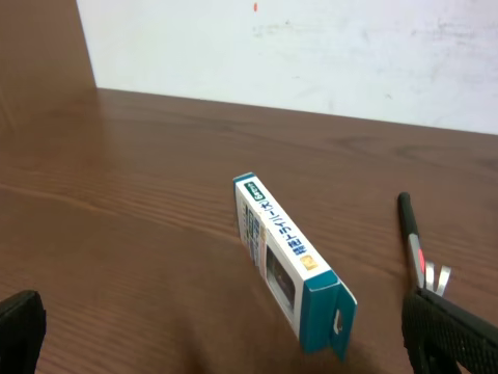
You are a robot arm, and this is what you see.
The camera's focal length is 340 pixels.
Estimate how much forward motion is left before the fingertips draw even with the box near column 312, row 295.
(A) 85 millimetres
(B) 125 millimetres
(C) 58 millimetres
A
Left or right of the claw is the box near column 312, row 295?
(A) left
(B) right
B
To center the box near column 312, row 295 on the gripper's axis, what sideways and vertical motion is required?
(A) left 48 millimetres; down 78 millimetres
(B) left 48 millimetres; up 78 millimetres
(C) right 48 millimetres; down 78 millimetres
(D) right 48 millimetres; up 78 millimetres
C
